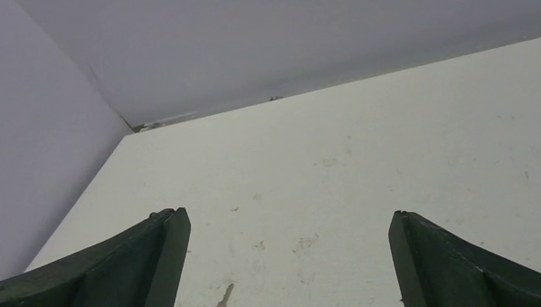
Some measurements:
The distance between the lens and the spot at (432, 230) is 11 cm.
Along the camera's viewing axis, the spot at (78, 89) is 94 cm out.
The estimated depth of the spot at (280, 198) from the camera is 57 cm.
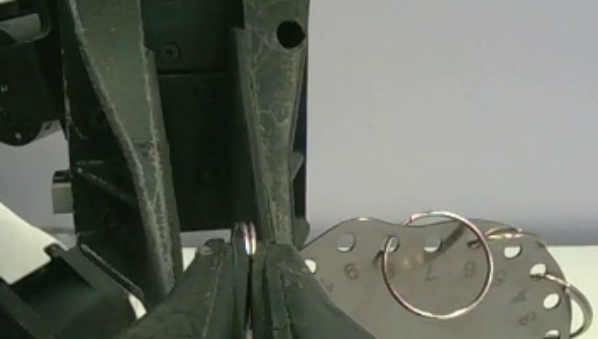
The distance between the lens and the spot at (322, 104) is 71 cm.
Along the camera's viewing axis, the spot at (36, 109) is 31 cm out.
The estimated depth of the spot at (432, 156) from the camera is 76 cm.
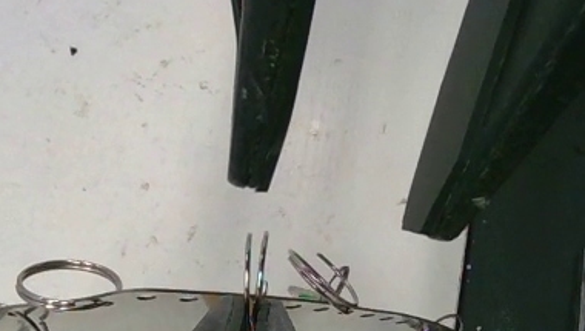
The distance between the lens and the spot at (434, 54) is 44 cm.
Along the camera's viewing axis, the spot at (390, 259) is 37 cm out.
The estimated depth of the spot at (114, 233) from the camera is 40 cm.
